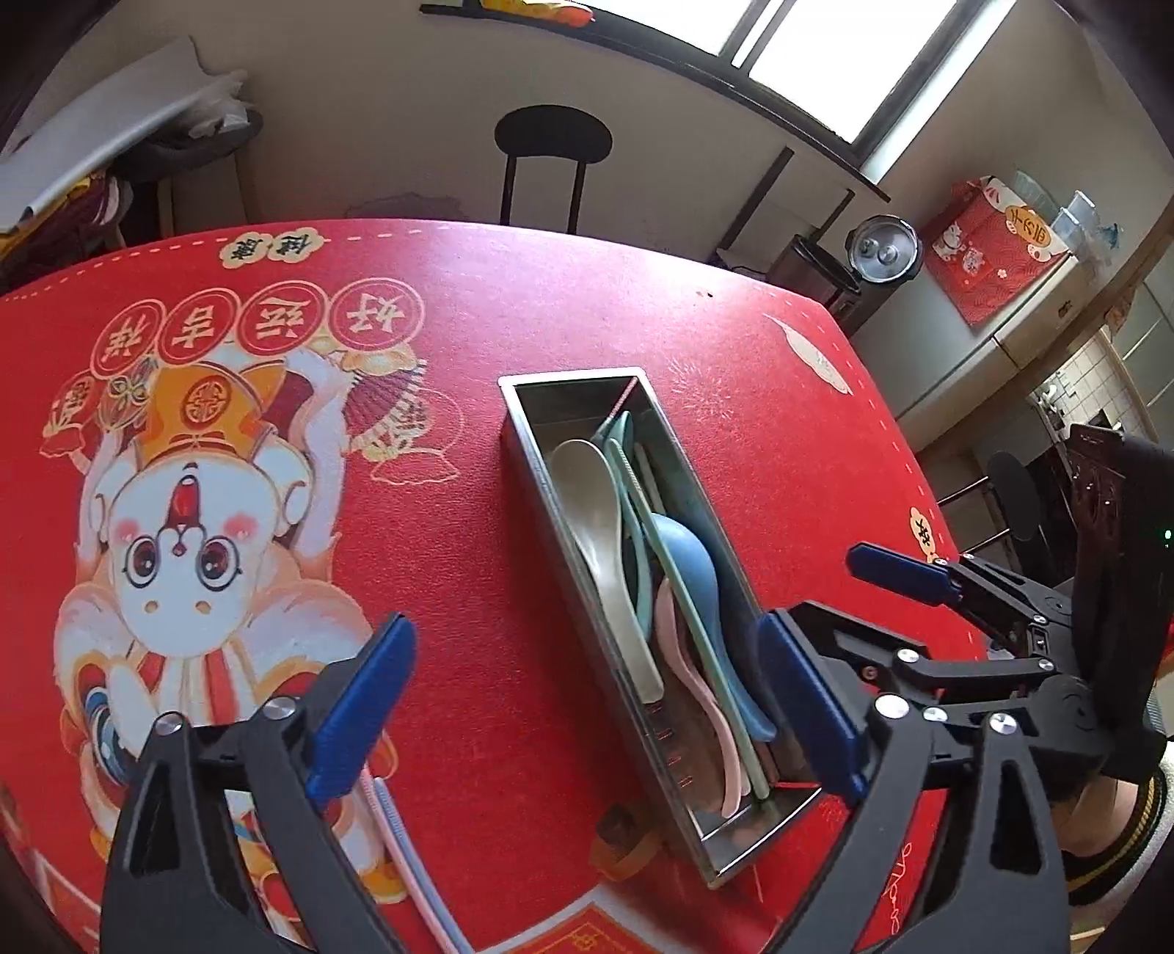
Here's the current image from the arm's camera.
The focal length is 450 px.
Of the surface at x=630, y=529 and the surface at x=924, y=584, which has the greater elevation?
The surface at x=924, y=584
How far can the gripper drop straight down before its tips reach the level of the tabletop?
Approx. 101 mm
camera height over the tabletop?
Approx. 224 mm
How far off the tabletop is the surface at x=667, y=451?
Approx. 33 mm
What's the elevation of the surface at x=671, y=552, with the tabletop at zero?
Approx. 36 mm
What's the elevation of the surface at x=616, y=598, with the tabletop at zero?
Approx. 23 mm
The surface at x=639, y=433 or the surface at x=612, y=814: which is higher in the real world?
The surface at x=639, y=433
